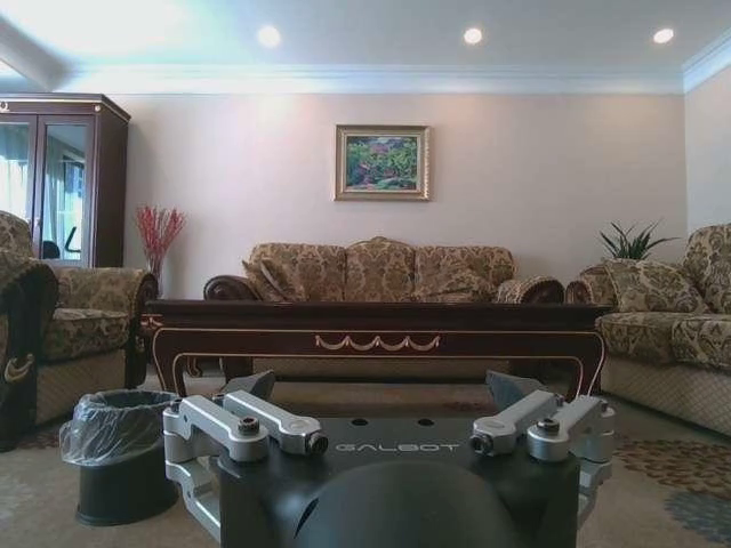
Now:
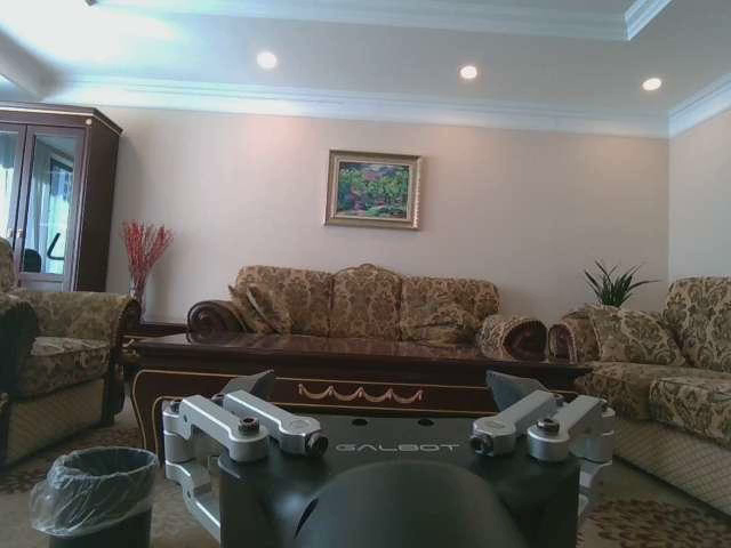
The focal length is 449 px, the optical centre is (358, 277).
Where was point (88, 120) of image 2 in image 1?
[97, 107]
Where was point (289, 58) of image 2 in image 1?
[291, 33]
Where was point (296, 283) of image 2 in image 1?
[309, 258]
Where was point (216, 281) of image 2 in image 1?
[230, 261]
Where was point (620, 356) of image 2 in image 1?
[640, 306]
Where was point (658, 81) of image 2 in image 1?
[669, 32]
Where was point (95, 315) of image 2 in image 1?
[113, 288]
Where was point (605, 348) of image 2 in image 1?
[625, 299]
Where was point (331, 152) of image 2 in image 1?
[338, 127]
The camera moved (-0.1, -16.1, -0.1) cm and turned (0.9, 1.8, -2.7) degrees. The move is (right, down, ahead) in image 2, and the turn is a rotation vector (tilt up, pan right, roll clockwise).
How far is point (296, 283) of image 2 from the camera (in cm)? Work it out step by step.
Same point in image 1: (309, 258)
Lens distortion: small
Without the rotation = (309, 258) rotated by (-0.9, -1.8, 2.7) degrees = (295, 262)
Disparity in y = 262 - 283 = -21 px
Pixels from centre = 262 - 277 = -15 px
Depth = (focal length · move down - pixels from centre · move ahead) / disparity = (449 · (-16.1) - (-15) · (-0.1)) / (-21) = (-7228.9 - 1.5) / (-21) = -7230.4 / (-21) = 344.3 cm
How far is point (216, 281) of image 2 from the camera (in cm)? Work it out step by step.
Same point in image 1: (230, 261)
Lens distortion: small
Without the rotation = (230, 261) rotated by (-0.9, -1.8, 2.7) degrees = (215, 262)
Disparity in y = 262 - 281 = -19 px
Pixels from centre = 262 - 277 = -15 px
Depth = (focal length · move down - pixels from centre · move ahead) / disparity = (449 · (-16.1) - (-15) · (-0.1)) / (-19) = (-7228.9 - 1.5) / (-19) = -7230.4 / (-19) = 380.5 cm
